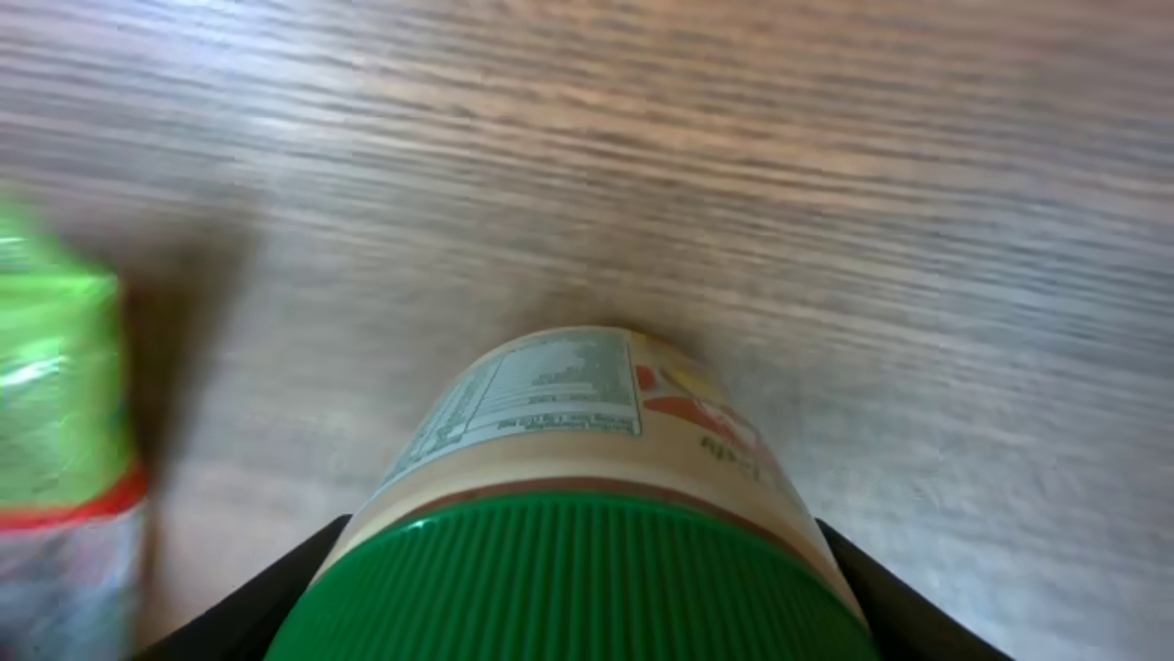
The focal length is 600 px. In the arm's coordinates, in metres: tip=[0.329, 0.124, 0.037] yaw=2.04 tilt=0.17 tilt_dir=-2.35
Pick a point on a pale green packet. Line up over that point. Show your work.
Pale green packet: at (66, 456)
Going straight down, the gripper lands at: (591, 439)
Gap right in the picture ~ -0.108 m
Gap up in the picture ~ 0.000 m
Picture right, in the arm's axes = (cos(yaw), sin(yaw)) = (cos(2.04), sin(2.04)) = (-0.452, 0.892)
Picture up, in the arm's axes = (-sin(yaw), cos(yaw)) = (-0.892, -0.452)
Move = gap right * picture right + gap up * picture up = -0.108 * (-0.452, 0.892) + 0.000 * (-0.892, -0.452) = (0.049, -0.096) m
Target = tip + move = (0.329, 0.124) + (0.049, -0.096) = (0.378, 0.028) m
Length of the move = sqrt(0.049**2 + (-0.096)**2) = 0.108 m
Already lined up (within 0.02 m)? 0.108 >= 0.02, so no
